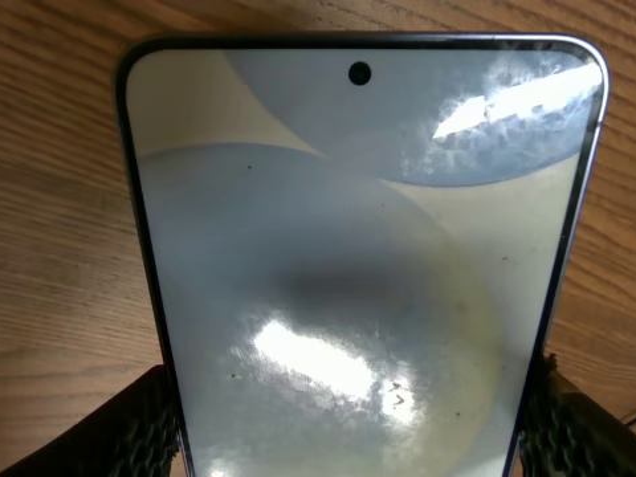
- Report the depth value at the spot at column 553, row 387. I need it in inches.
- 2.9 inches
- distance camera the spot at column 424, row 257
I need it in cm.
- 7.4 centimetres
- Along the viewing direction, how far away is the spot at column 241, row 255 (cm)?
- 7.5 centimetres
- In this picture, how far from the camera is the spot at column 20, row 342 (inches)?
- 8.1 inches
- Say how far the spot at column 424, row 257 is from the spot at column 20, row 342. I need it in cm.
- 21.1 centimetres
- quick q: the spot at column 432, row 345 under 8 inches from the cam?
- yes
